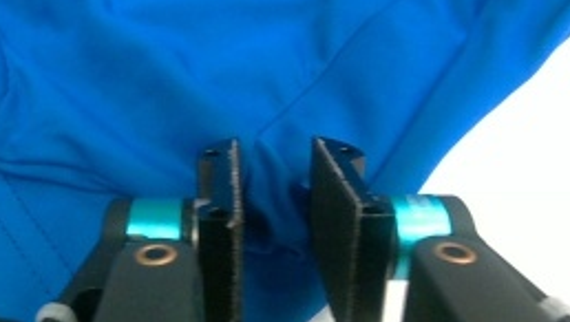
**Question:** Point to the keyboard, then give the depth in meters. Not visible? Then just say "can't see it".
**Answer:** can't see it

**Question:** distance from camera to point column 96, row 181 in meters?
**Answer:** 0.132 m

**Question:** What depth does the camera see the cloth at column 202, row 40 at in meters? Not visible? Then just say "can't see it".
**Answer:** 0.161 m

